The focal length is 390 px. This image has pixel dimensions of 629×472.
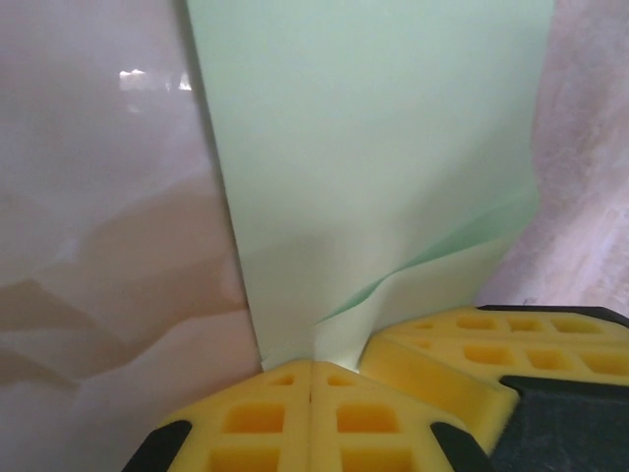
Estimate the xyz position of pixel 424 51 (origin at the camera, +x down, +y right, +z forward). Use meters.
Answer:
(-0.038, 0.023, 0.078)

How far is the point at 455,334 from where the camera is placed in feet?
0.30

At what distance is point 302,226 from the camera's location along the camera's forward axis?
0.251 feet

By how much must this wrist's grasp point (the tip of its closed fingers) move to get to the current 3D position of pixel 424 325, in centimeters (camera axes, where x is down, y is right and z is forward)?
(-1.2, 3.0, 0.8)

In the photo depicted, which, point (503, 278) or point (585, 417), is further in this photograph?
point (503, 278)

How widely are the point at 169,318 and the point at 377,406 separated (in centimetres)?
4.1

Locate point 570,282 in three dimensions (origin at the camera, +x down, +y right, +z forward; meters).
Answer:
(0.022, 0.131, 0.191)

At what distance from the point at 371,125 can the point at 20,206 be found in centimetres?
6.0

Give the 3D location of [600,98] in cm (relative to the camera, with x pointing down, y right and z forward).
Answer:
(-4.9, 10.2, 13.3)

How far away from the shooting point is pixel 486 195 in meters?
0.11

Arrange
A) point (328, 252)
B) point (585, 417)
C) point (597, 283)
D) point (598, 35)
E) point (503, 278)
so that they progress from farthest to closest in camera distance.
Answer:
point (597, 283) > point (503, 278) > point (598, 35) > point (328, 252) > point (585, 417)

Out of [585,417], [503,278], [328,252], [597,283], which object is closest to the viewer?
[585,417]

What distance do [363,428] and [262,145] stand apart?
0.06m

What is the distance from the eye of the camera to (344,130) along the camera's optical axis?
0.07 m

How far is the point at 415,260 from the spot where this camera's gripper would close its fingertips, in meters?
0.04

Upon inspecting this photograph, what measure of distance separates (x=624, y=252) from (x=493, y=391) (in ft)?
0.76

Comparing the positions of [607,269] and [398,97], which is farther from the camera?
[607,269]

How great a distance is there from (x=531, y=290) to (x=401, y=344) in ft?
0.34

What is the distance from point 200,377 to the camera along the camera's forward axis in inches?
3.01

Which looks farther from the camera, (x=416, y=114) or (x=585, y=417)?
(x=416, y=114)

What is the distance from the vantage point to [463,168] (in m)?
0.10

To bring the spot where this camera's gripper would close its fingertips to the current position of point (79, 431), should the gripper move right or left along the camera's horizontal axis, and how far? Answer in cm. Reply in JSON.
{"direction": "left", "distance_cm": 4.0}

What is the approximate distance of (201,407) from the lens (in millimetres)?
69

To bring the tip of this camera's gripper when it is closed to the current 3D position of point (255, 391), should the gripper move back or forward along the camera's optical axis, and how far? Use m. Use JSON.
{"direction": "back", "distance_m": 0.019}

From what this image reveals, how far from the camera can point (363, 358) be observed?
0.10 metres

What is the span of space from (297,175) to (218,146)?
0.02 m

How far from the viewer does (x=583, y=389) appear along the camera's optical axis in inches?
2.54
